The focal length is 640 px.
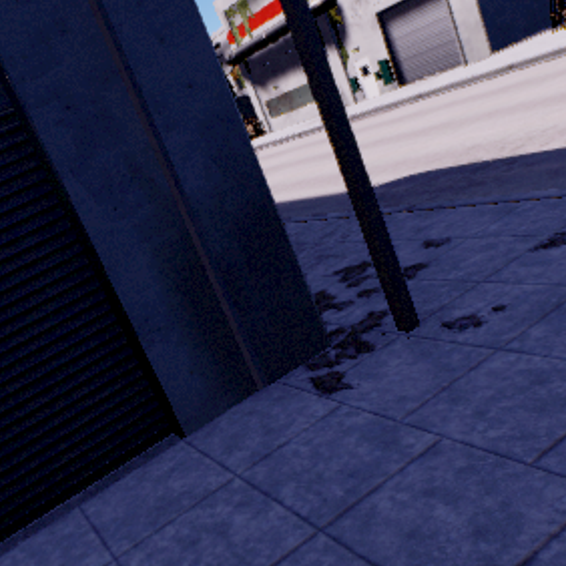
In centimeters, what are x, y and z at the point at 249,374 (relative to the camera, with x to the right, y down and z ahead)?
(-41, 105, 723)

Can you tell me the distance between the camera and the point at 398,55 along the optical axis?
4110 centimetres

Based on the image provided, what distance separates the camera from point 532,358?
574 cm

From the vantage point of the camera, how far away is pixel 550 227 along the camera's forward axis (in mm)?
8547

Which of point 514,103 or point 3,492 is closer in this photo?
point 3,492

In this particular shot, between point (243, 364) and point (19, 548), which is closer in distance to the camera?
point (19, 548)

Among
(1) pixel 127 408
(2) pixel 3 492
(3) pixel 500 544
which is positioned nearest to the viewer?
(3) pixel 500 544

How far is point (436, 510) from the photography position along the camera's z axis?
432cm

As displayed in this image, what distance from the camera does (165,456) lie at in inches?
251

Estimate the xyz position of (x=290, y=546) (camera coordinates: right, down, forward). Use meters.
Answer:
(0.03, 1.86, 4.44)

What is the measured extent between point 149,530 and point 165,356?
1.98m

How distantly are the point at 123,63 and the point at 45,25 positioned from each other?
2.60 feet

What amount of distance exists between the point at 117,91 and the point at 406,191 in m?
9.55

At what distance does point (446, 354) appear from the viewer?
20.8 feet

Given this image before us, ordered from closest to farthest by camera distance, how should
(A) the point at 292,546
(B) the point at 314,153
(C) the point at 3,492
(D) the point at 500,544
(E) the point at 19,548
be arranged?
(D) the point at 500,544 → (A) the point at 292,546 → (E) the point at 19,548 → (C) the point at 3,492 → (B) the point at 314,153

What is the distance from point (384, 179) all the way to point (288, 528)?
13.5 meters

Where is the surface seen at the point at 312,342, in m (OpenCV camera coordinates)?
(0.29, 0.70, 7.41)

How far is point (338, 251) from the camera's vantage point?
37.0 ft

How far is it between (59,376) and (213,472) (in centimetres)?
198

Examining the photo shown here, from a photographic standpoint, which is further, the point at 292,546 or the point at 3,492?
the point at 3,492

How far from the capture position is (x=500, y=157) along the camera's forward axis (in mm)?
14415

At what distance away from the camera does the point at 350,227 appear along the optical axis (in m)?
12.6

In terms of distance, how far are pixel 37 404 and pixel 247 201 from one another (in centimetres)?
307
